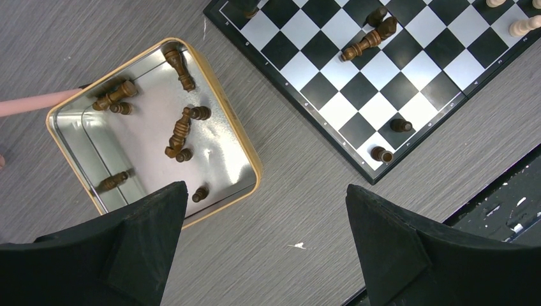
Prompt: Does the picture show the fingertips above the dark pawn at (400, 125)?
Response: No.

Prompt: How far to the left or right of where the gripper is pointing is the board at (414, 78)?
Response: Right 164 mm.

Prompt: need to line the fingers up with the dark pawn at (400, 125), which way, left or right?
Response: Right.

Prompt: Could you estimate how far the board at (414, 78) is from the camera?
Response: 305 mm.

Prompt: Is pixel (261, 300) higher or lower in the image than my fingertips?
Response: Lower.

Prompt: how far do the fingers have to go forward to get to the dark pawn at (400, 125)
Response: 131 mm.

